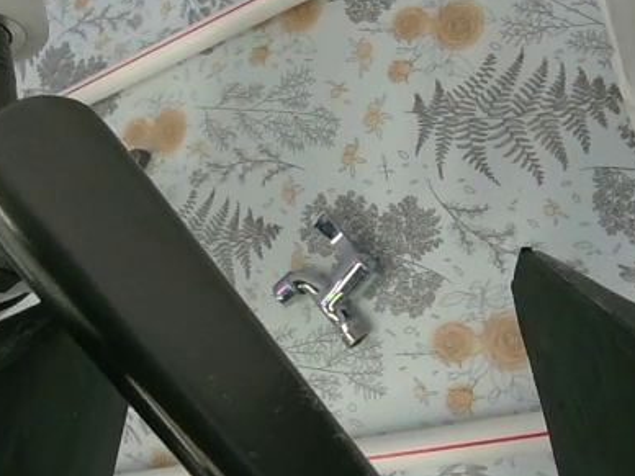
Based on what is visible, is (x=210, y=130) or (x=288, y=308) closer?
(x=288, y=308)

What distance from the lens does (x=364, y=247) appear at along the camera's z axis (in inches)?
19.65

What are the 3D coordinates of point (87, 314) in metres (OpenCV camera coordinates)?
(-0.040, 0.013, 0.114)

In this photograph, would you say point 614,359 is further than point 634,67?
No

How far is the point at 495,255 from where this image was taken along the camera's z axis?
0.45m

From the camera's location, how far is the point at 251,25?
0.57 metres

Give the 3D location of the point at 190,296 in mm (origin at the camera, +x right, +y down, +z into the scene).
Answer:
(-24, 11, 122)

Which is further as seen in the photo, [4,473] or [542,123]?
[542,123]

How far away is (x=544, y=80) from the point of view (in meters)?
0.44

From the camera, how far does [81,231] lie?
0.11 meters

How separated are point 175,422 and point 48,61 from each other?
0.69m

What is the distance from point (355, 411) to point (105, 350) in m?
0.39

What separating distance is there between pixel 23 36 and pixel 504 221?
14.43 inches

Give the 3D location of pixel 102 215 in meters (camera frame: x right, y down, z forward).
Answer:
(-0.038, -0.004, 0.116)

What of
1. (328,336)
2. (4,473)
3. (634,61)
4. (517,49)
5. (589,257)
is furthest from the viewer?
(328,336)

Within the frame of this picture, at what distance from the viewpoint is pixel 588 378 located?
10.8 centimetres

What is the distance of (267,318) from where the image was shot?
21.10 inches

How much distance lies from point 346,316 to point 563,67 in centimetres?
24.0

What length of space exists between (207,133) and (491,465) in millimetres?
364

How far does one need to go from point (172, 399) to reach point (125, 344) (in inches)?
0.52

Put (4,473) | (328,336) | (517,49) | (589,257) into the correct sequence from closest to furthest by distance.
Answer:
(4,473)
(589,257)
(517,49)
(328,336)

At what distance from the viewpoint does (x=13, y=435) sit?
3.57 inches

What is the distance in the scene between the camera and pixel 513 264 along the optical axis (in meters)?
0.44
